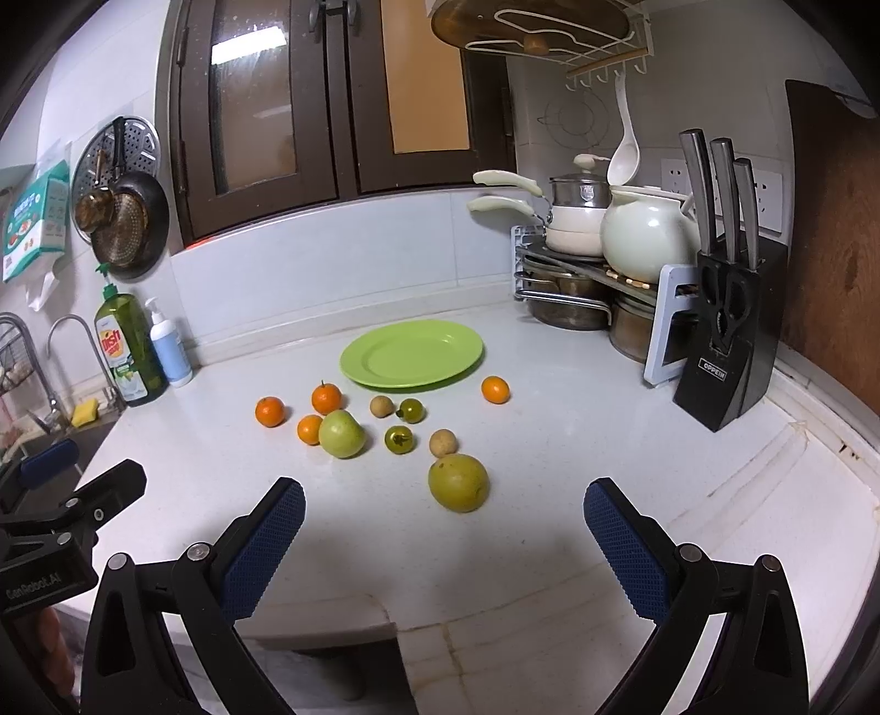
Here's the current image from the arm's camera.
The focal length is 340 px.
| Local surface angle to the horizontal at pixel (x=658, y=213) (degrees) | 73° |
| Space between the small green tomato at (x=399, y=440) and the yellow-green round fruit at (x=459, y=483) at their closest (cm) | 6.8 centimetres |
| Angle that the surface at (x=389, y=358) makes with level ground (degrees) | 2° |
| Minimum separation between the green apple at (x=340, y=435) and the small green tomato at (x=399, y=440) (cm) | 2.3 centimetres |
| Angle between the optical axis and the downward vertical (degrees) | 63° |
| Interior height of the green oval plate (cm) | 1.5 centimetres |
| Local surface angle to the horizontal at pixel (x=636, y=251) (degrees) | 82° |
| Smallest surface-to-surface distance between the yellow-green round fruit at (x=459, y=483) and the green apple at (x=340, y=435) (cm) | 9.4 centimetres |
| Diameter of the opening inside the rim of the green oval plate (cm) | 18.9 centimetres |
